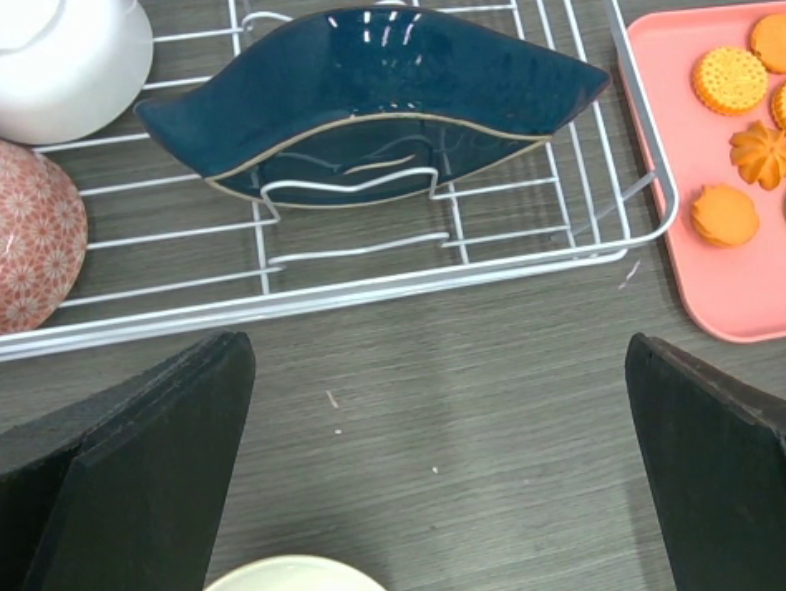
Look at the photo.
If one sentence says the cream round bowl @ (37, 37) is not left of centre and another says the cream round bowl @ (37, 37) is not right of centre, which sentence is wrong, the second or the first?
The first
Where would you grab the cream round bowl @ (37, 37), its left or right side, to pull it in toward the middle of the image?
Right
